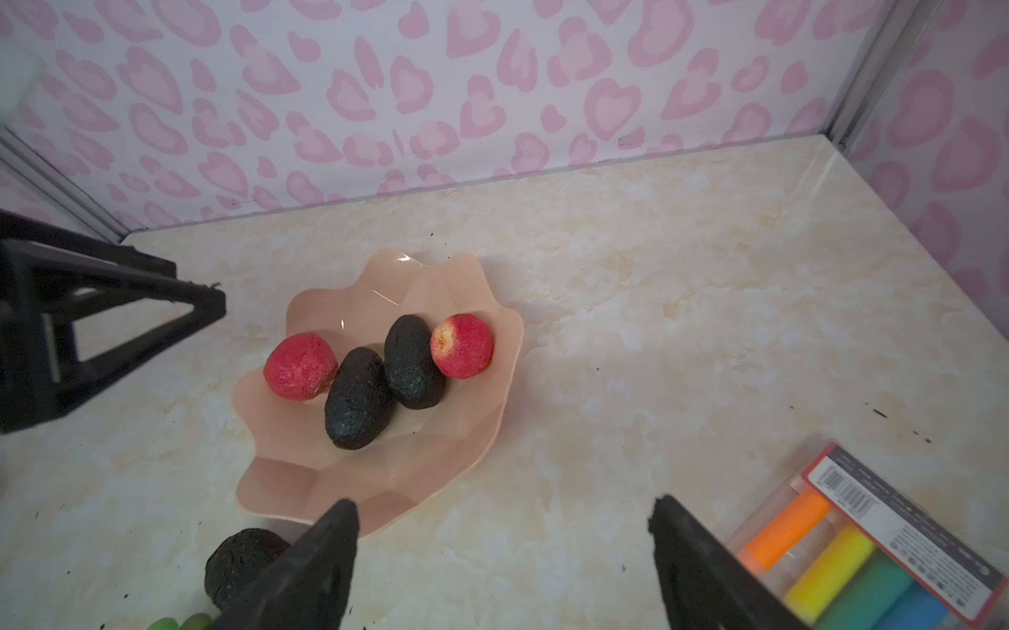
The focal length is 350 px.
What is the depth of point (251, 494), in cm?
25.2
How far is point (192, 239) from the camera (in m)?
0.585
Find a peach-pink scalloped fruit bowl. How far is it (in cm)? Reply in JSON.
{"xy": [299, 475], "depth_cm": 28.1}
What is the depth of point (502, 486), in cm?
28.5
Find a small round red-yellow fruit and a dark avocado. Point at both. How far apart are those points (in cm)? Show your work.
Small round red-yellow fruit: at (460, 337), depth: about 28.8 cm
Dark avocado: at (362, 401), depth: about 29.3 cm
Offset in the image plane: about 9.5 cm
Depth offset = 29.3 - 28.8 = 0.5 cm
Distance = sqrt(offset in the image plane^2 + depth offset^2) = sqrt(9.5^2 + 0.5^2) = 9.5 cm
